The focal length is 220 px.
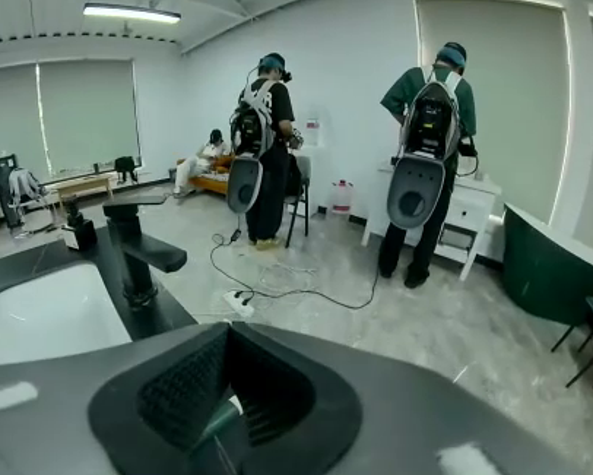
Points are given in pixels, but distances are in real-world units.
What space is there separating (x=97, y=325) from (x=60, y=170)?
452.9cm

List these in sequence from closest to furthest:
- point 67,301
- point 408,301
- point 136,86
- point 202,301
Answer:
point 67,301 → point 202,301 → point 408,301 → point 136,86

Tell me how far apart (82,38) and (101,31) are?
42.2cm

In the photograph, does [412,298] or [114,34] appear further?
[114,34]

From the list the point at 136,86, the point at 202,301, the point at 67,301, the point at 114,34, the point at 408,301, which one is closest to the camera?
the point at 67,301

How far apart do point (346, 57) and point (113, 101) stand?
4.14 m

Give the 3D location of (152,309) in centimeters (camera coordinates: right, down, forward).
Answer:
(-25.1, 13.9, 33.9)

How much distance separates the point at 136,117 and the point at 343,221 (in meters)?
4.29

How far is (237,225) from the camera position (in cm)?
255.6

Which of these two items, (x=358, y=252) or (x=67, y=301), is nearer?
(x=67, y=301)

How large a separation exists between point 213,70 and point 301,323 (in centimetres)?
429.6

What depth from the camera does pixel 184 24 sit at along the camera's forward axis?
8.146 feet

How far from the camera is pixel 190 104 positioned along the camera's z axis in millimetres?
3826

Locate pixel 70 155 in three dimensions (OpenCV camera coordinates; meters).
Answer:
(-3.980, -1.438, 2.455)

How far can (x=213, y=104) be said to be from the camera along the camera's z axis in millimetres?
3508

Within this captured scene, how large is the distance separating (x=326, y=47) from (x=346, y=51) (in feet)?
0.93

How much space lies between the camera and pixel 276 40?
8.187 ft

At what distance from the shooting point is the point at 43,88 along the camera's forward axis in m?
1.60

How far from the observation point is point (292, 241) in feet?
7.71

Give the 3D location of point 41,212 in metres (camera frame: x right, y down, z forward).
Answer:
(-3.452, -0.245, 1.744)

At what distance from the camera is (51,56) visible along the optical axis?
143.8 cm

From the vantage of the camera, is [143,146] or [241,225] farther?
[143,146]

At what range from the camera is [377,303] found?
1680 mm
